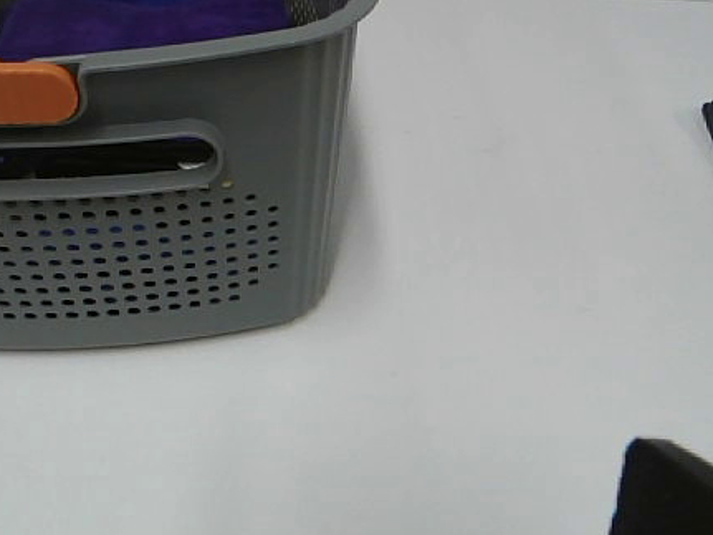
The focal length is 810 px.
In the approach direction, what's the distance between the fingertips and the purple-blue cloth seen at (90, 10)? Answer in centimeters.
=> About 42.3 cm.
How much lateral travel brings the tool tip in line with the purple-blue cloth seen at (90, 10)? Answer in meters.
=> Left 0.116 m.
